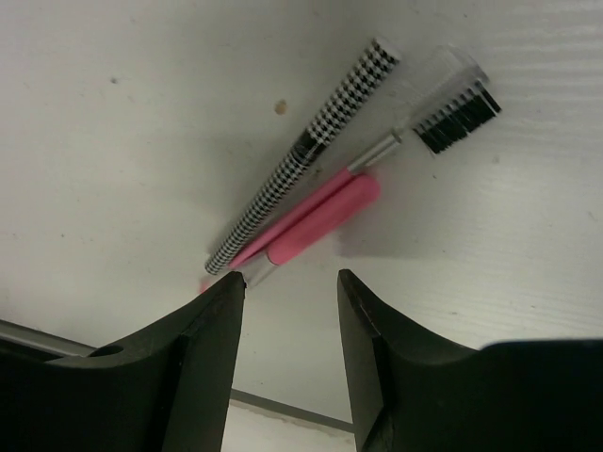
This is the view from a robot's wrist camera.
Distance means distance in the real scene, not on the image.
Straight-line distance, the point at <366, 260> to the point at <537, 301>: 2.6 inches.
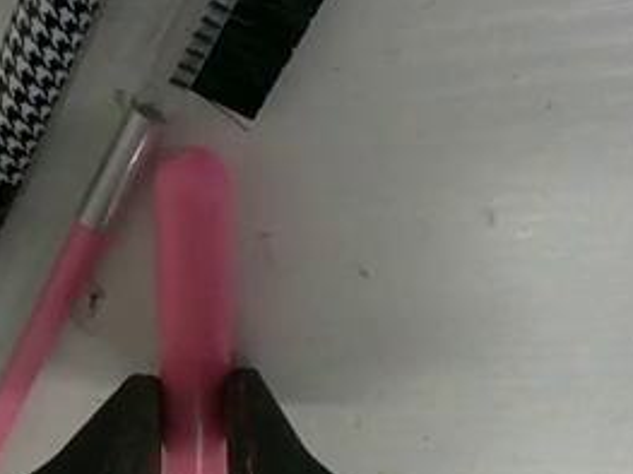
Straight-line distance, the point at <46, 3> to the point at <386, 193>: 2.0 inches.
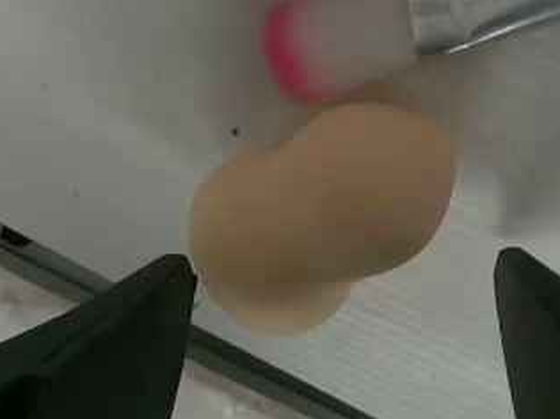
Straight-line distance, the point at <192, 244> to the point at <333, 286>: 1.2 inches.
